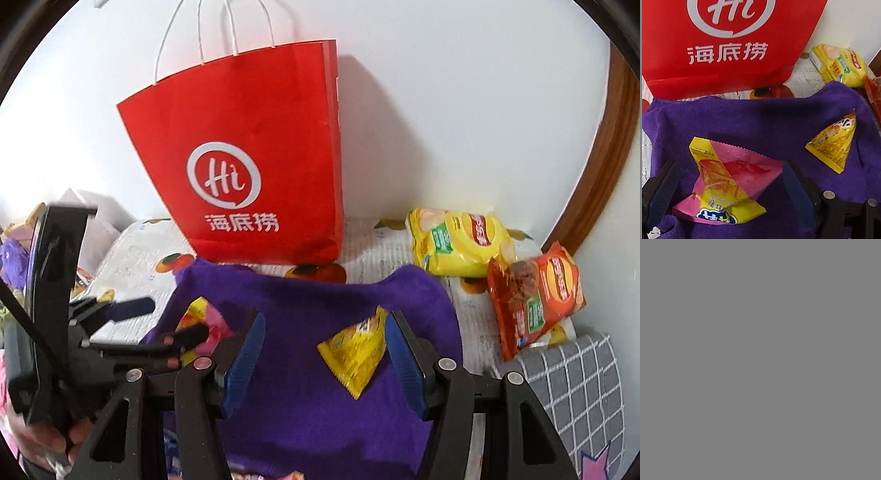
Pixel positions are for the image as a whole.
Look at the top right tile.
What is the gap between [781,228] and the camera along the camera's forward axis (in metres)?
0.171

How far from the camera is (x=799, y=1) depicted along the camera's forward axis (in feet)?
0.459

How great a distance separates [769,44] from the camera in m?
0.186

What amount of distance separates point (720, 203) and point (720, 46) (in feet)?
0.517

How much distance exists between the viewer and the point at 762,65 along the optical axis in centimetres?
21.7

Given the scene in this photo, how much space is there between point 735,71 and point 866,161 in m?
0.248

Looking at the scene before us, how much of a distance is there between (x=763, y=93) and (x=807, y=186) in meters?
0.210

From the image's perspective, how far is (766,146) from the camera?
0.222 metres

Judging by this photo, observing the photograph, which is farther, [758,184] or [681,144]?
[681,144]

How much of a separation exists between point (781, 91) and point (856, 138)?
0.534 feet

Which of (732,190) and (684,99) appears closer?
(732,190)

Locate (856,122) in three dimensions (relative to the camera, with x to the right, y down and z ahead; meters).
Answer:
(0.173, 0.006, 0.264)

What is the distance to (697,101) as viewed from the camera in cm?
19.5

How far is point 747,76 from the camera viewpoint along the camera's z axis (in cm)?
22.8

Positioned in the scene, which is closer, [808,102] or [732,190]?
[732,190]

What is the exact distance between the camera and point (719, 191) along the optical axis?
12.7cm

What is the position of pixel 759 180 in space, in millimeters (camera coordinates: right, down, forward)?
(-1, 57, 147)
